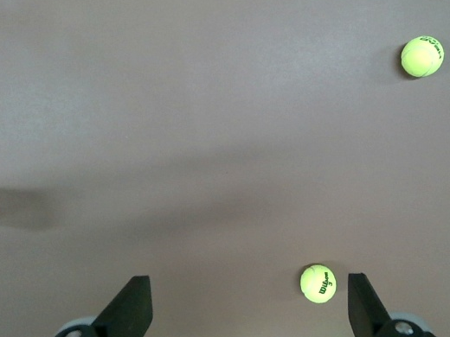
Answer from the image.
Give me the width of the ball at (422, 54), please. 6.6 centimeters.
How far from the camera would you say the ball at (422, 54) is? 54.6 centimeters.
